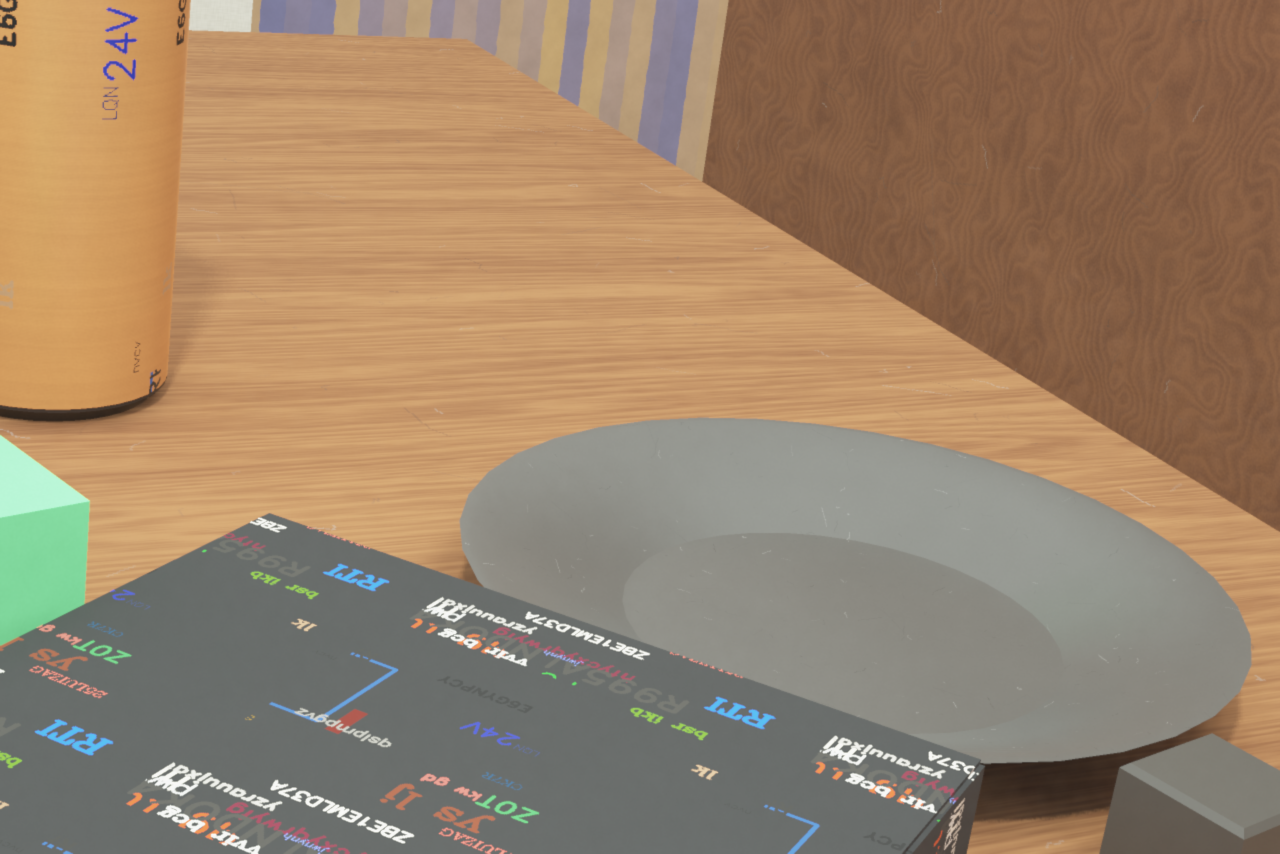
please estimate depth for the plate near (869, 580)
Roughly is fine. ~57 cm
Estimate the camera's range to the spot at pixel (573, 562). Roughly is fine. ~54 cm
Give the depth of the spot at pixel (1127, 839) relative to the camera. Roughly is fine. ~45 cm
From the camera, how far is the spot at pixel (618, 432)? Roughly is fine. ~60 cm
What is the distance between the plate near (869, 580) and the spot at pixel (573, 562), measured point to point? Roughly is fine. ~8 cm
